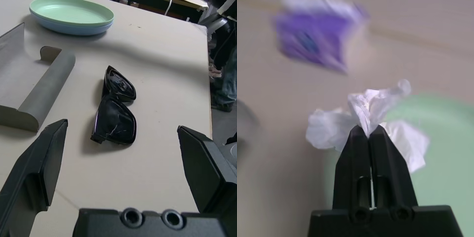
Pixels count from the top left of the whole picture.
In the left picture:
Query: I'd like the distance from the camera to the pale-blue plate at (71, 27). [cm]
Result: 39.7
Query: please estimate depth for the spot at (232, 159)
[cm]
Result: 42.5
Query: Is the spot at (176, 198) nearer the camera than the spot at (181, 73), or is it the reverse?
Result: spot at (176, 198)
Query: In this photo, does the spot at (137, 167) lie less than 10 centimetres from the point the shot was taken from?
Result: no
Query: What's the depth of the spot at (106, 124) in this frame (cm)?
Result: 22.4
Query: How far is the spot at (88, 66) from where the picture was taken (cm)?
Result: 34.3
